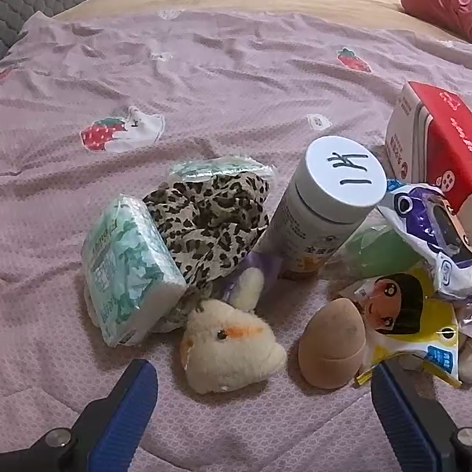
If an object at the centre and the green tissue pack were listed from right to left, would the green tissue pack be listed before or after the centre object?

after

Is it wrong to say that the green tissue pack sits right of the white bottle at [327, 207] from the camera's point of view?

yes

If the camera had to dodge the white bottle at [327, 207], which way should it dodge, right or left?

left

